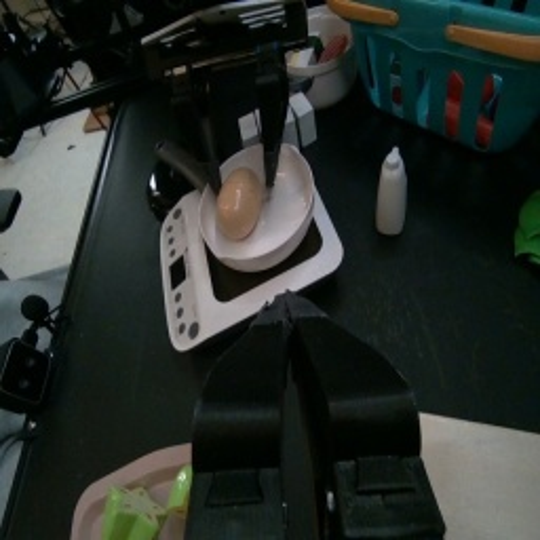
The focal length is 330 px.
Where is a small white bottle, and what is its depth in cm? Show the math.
Pixel: (389, 197)
Edge pixels: (378, 190), (406, 190)
Apparent span = 406 - 378 = 28 px
Real span ≈ 2.4 cm
Depth = focal length × real span / apparent span = 330 × 2.4 / 28 = 28.3 cm
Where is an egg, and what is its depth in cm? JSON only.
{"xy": [241, 201], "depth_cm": 30.2}
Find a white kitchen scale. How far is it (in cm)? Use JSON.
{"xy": [235, 311], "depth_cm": 29.5}
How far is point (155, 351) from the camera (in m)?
0.331
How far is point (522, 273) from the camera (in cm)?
28.5
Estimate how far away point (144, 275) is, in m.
0.381
